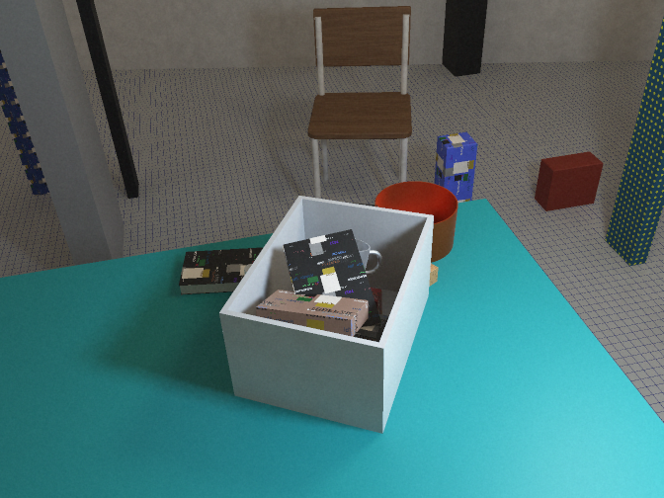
From the lens, the box at <315, 311> is about 1.17 metres away.
The book at <214, 270> lies at roughly 1.57 metres from the camera.
The surface at <605, 358> appears at a camera distance of 1.34 metres.
For the surface at <395, 186> versus the surface at <235, 338>, the deeper object is the surface at <395, 186>.
The distance from the camera to the surface at <418, 314> is 1.40 metres.
